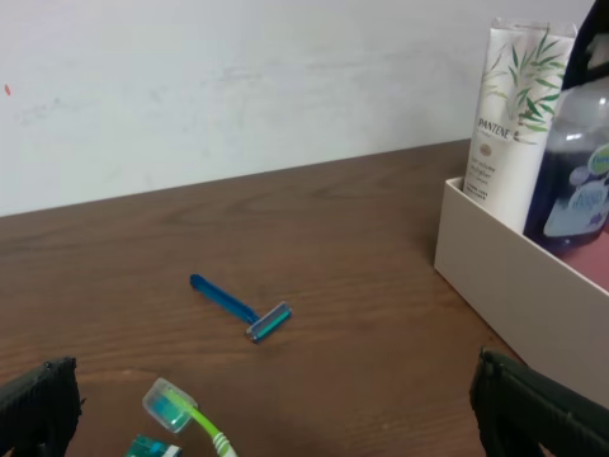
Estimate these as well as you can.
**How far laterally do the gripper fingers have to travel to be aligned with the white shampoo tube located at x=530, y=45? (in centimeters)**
Right by 16.7 cm.

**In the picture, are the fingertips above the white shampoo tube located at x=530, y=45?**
Nope.

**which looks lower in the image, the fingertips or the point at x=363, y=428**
The point at x=363, y=428.

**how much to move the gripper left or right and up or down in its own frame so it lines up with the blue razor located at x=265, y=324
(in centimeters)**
Left by 0.1 cm / down by 14.5 cm.

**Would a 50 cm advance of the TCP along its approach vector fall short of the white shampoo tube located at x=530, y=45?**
Nope.

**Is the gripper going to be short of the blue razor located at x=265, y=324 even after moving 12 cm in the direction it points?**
Yep.

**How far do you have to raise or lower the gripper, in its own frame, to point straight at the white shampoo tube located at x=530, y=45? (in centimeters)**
Up by 6.3 cm.

